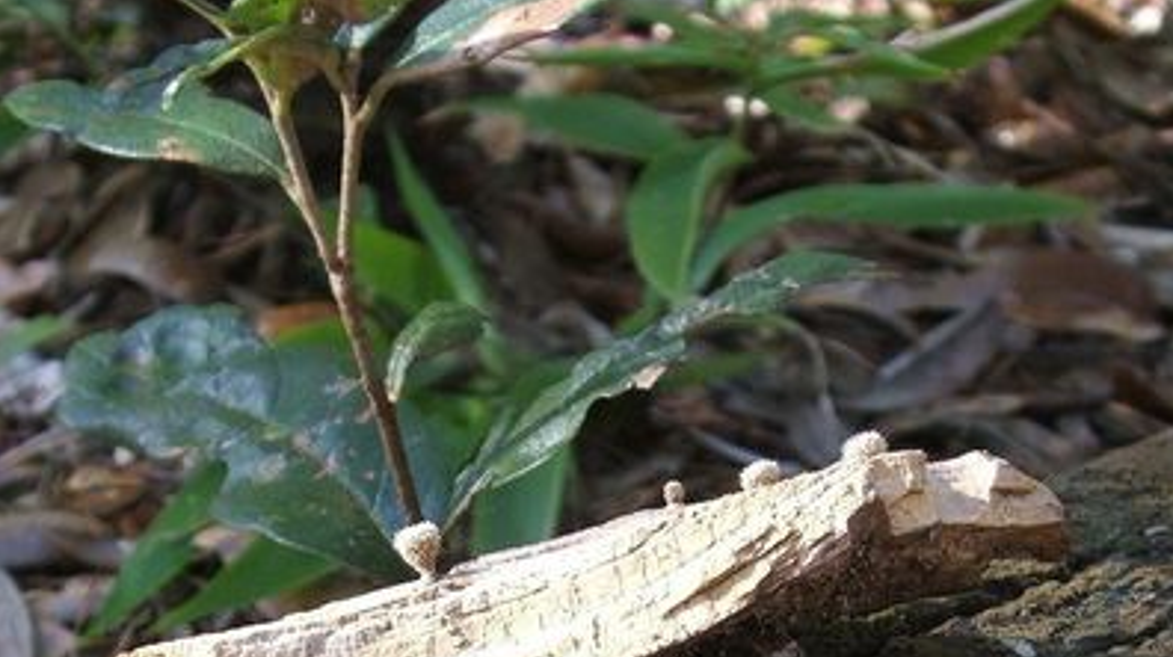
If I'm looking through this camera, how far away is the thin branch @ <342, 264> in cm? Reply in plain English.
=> Close to 40.6 cm.
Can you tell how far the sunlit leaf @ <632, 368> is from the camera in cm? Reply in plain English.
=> Roughly 41.1 cm.
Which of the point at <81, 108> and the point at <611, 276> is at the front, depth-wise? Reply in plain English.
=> The point at <81, 108> is nearer the lens.
